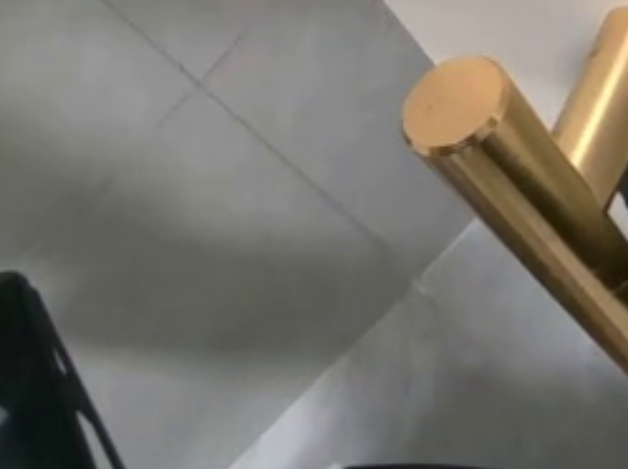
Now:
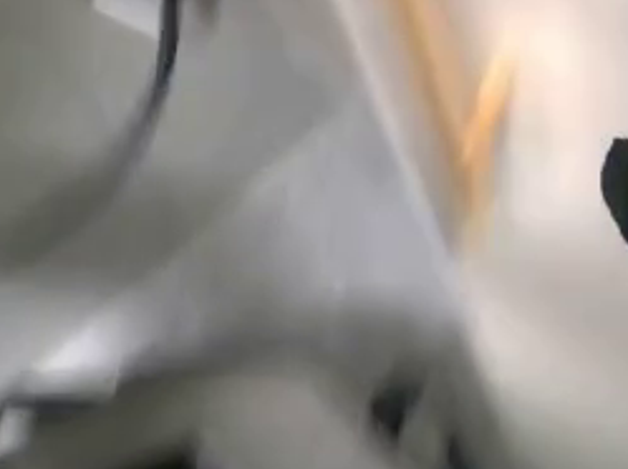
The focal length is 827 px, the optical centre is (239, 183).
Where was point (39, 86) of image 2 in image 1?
[293, 144]
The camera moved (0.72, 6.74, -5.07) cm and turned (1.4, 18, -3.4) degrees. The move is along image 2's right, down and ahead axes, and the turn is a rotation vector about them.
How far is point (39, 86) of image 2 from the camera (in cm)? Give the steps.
In image 1: (293, 144)
Lens distortion: small
Without the rotation = (293, 144) rotated by (-1.4, -18, 3.4) degrees = (31, 159)
Disparity in y = 159 − 86 = 73 px
Pixels from centre = 159 − 183 = -24 px
Depth = (focal length × move down − pixels from centre × move ahead) / disparity = (827 × 6.74 − (-24) × (-5.07)) / 73 = (5573.98 − 121.68) / 73 = 5452.3 / 73 = 74.7 cm
